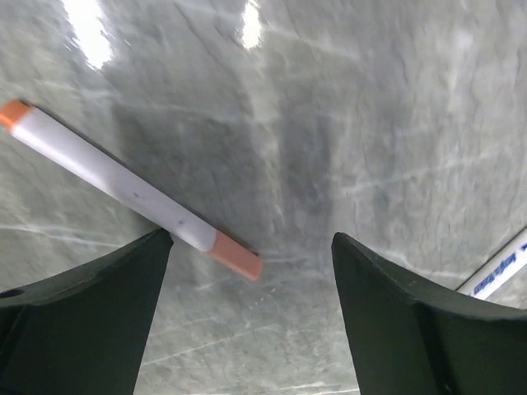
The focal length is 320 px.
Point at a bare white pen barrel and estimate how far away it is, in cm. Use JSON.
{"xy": [30, 125], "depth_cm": 11.3}
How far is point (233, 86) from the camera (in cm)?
12.4
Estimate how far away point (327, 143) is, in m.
0.142
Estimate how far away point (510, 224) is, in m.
0.186
